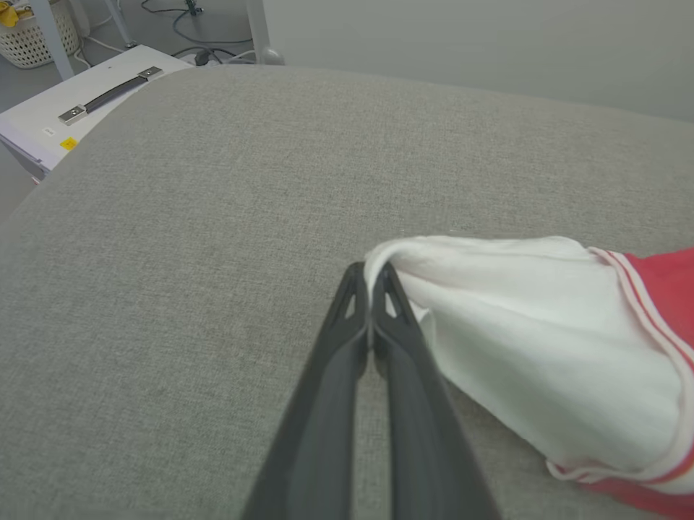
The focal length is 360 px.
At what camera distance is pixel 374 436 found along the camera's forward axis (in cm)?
14.8

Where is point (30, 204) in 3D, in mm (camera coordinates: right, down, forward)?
(-209, -36, 228)

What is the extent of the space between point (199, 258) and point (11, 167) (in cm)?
81.6

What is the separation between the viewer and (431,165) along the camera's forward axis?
232 millimetres

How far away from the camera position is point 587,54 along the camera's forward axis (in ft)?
1.391

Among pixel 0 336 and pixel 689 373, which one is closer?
pixel 689 373

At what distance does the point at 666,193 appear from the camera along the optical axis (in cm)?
22.5

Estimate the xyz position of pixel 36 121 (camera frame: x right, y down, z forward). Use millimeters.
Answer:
(-472, -211, 521)

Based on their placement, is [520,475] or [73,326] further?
[73,326]

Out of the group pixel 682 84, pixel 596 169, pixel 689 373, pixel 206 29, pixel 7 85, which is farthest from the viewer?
pixel 206 29

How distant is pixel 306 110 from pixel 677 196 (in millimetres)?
270

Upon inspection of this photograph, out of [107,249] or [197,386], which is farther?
[107,249]

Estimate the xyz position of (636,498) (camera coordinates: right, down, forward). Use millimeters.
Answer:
(115, 96, 133)

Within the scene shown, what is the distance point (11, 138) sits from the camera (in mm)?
501

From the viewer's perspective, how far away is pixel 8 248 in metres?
0.207

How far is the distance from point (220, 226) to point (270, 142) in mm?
78

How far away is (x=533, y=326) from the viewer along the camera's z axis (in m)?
0.130

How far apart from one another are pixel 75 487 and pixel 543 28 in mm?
589

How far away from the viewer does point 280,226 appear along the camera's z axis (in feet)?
0.670

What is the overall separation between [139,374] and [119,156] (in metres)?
0.166

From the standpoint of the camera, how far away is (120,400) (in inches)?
6.11

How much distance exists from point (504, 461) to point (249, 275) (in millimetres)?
144

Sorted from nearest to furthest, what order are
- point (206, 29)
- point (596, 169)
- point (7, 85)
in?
point (596, 169), point (7, 85), point (206, 29)
